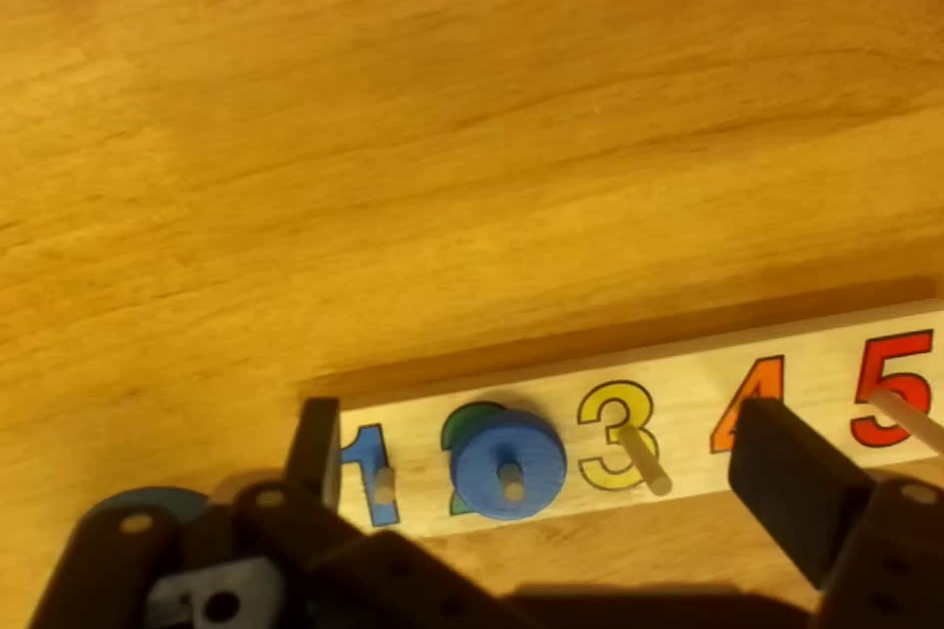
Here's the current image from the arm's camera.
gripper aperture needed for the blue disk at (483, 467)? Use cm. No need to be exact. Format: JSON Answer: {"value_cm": 4}
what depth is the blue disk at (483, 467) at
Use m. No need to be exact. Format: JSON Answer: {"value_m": 0.24}
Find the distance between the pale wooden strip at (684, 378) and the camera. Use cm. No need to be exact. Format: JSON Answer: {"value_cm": 24}
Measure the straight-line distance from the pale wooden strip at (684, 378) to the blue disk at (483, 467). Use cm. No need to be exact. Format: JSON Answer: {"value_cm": 7}
